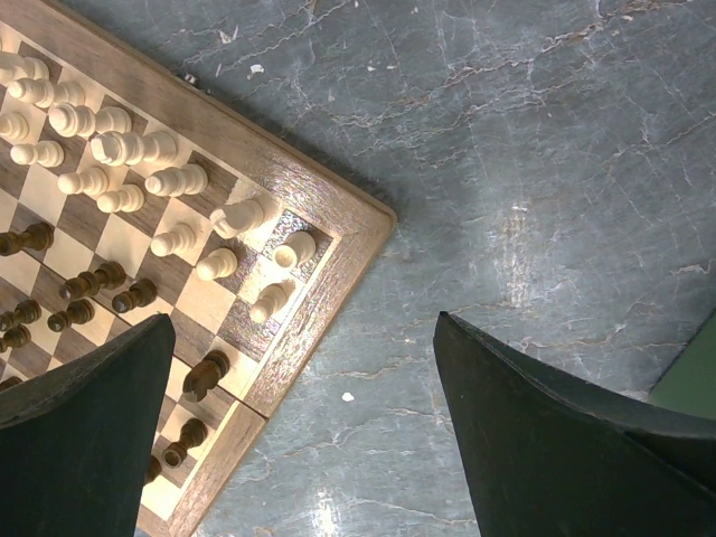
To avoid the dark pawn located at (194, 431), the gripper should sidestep right.
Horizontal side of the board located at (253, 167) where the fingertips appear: right
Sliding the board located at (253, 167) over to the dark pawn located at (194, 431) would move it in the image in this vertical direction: down.
